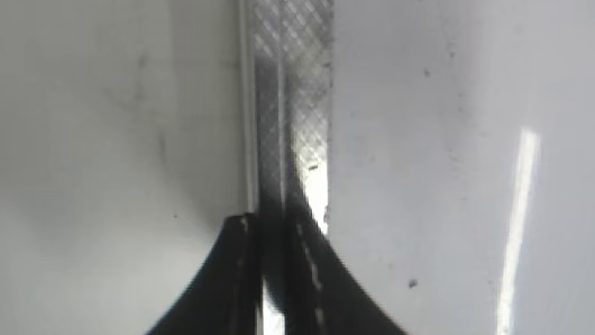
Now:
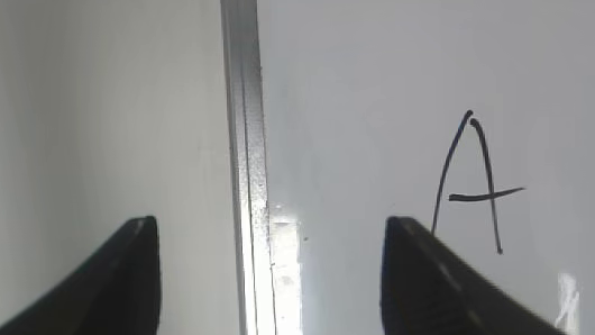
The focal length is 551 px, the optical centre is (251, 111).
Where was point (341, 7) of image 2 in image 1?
out of view
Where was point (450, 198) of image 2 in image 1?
out of view
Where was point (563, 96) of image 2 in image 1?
out of view
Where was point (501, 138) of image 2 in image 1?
out of view
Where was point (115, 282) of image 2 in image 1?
on the gripper
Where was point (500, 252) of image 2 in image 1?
out of view
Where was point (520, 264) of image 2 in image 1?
out of view
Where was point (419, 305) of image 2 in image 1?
on the gripper
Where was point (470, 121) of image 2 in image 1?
out of view
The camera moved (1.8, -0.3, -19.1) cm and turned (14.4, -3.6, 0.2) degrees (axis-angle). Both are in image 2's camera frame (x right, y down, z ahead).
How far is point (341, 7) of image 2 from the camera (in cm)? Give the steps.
Same point in image 1: out of view, so can't triangulate
Estimated depth ≈ 30.2 cm
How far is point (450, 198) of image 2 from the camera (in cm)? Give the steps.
Same point in image 1: out of view, so can't triangulate
Estimated depth ≈ 32.0 cm
